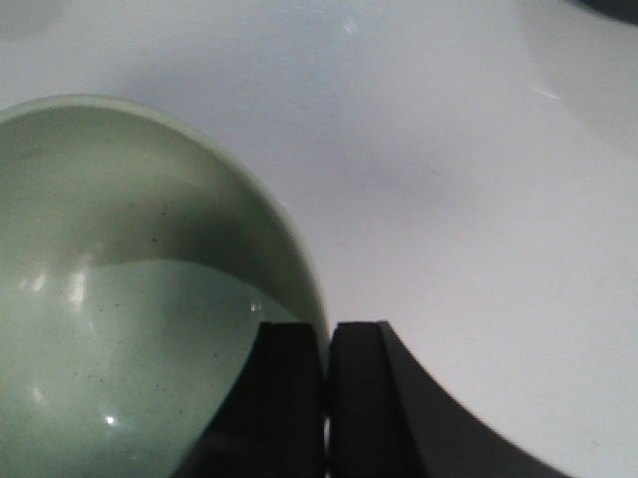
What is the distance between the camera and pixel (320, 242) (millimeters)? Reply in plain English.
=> The range from the camera to pixel (320, 242) is 265 millimetres.
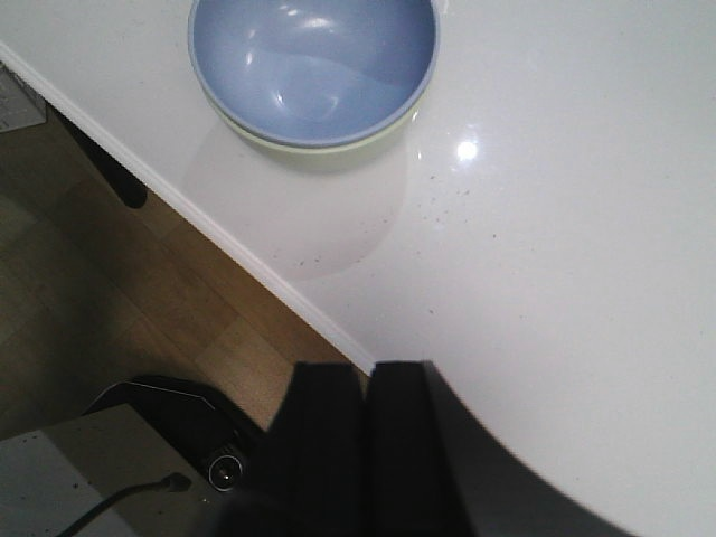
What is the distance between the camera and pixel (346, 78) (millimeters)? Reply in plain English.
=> The range from the camera to pixel (346, 78) is 362 millimetres.
